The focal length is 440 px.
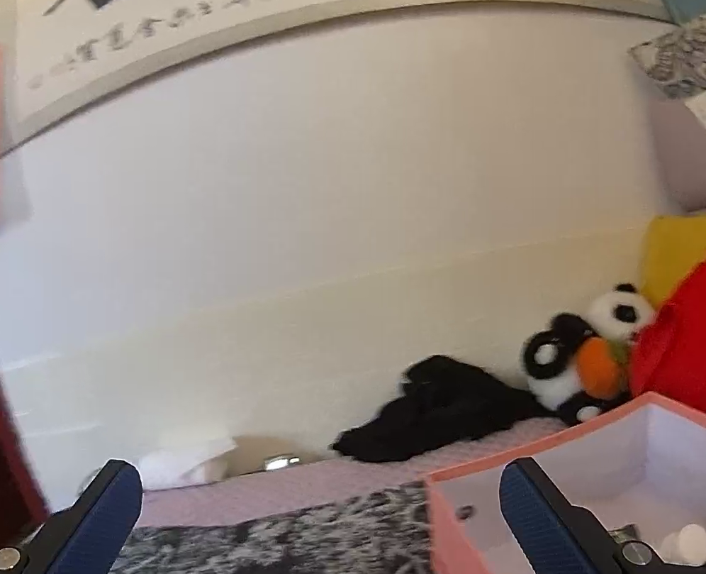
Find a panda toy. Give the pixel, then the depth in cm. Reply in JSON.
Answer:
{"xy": [585, 355], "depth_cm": 64.8}

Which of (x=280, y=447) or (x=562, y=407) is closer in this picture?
(x=562, y=407)

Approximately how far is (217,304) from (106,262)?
267 millimetres

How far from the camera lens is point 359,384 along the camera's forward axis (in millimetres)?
846

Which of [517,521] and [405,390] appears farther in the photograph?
[405,390]

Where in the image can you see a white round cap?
[685,542]

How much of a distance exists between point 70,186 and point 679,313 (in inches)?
45.85

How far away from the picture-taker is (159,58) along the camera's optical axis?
0.794 m

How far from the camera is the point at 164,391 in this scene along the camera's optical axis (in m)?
0.831

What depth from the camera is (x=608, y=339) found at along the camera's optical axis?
0.685m

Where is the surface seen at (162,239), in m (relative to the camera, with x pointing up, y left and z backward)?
(0.103, 0.380, -0.818)

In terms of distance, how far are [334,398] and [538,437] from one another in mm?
401

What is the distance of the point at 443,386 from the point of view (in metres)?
0.798

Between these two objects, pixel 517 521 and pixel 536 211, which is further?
pixel 536 211

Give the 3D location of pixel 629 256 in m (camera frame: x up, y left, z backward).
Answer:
(0.088, -0.636, -0.856)

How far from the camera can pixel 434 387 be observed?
0.799 m

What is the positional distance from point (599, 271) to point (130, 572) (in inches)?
41.17

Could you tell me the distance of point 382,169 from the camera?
0.828m

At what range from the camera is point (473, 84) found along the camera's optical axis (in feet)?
2.710
